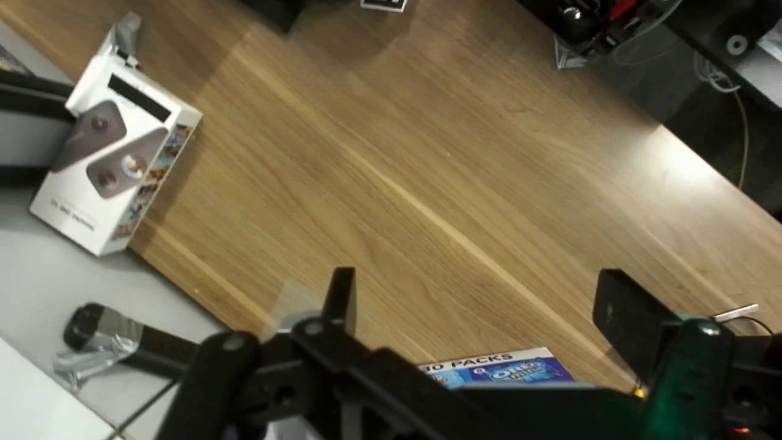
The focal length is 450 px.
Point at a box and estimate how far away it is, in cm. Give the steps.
Location: (134, 127)
Edges: (61, 232), (151, 80)
Apparent size = √((151 - 61)² + (232 - 80)²) = 177 px
Real size ≈ 24.0 cm
Depth = focal length × real size / apparent size = 450 × 24.0 / 177 = 61.0 cm
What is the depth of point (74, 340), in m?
0.47
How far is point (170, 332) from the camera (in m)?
0.60
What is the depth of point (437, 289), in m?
0.65
